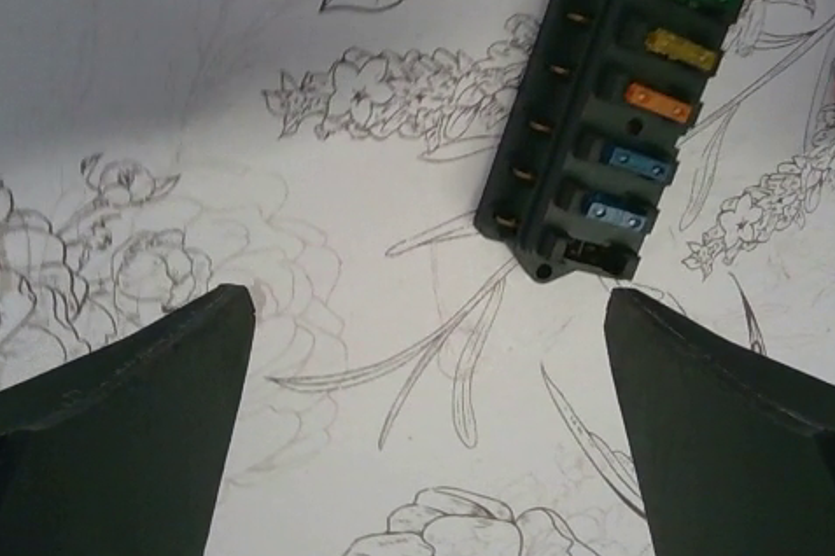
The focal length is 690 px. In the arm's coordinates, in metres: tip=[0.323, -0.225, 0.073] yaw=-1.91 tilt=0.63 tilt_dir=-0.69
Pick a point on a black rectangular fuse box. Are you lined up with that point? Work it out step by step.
Black rectangular fuse box: pixel (627, 56)
Spot straight below the gripper: (362, 216)
Offset right in the image ≈ 0.070 m
Offset up in the image ≈ 0.049 m
Image right, in the arm's axes = (cos(yaw), sin(yaw)) = (cos(-1.91), sin(-1.91)) = (-0.333, -0.943)
Image up, in the arm's axes = (-sin(yaw), cos(yaw)) = (0.943, -0.333)
Move = offset right × image right + offset up × image up = 0.070 × (-0.333, -0.943) + 0.049 × (0.943, -0.333) = (0.023, -0.082) m
Target = tip + move = (0.323, -0.225) + (0.023, -0.082) = (0.346, -0.307) m
Length of the move = √(0.023² + (-0.082)²) = 0.085 m
Lined up (within 0.02 m)? 0.085 ≥ 0.02, so no
